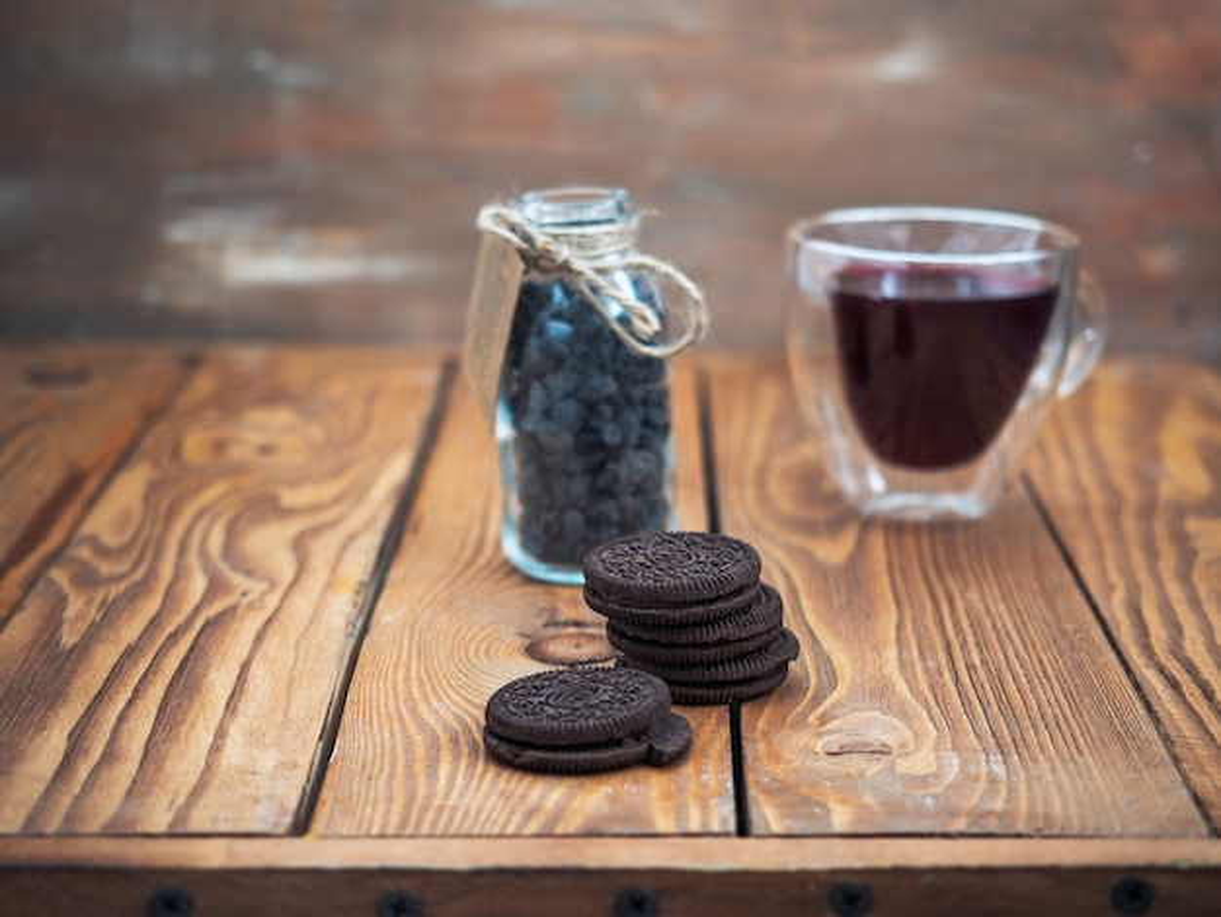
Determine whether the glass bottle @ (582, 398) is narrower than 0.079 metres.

Yes.

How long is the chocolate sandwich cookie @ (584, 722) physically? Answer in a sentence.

My estimate is 0.050 metres.

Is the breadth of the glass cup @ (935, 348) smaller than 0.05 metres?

No.

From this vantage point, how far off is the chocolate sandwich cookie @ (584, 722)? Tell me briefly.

Close to 0.686 metres.

